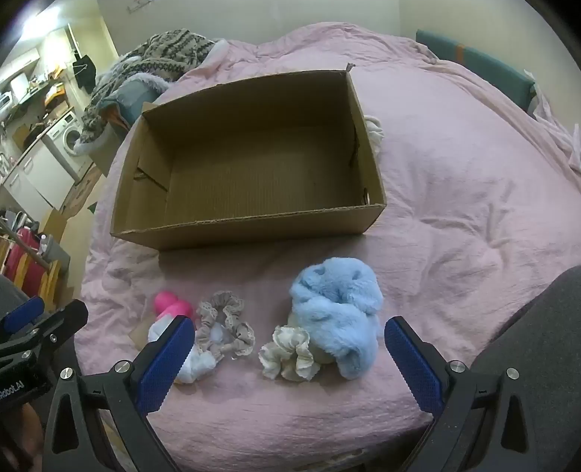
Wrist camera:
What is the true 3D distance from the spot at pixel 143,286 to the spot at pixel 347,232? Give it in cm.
25.8 centimetres.
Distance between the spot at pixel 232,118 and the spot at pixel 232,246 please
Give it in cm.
18.2 centimetres.
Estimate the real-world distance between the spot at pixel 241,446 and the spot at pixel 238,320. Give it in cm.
12.0 centimetres.
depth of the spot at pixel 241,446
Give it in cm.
12.1 centimetres.
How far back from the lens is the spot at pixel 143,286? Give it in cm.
24.2 centimetres.
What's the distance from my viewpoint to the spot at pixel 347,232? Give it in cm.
25.1 centimetres.
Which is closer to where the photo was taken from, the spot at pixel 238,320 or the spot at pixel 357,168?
The spot at pixel 238,320.
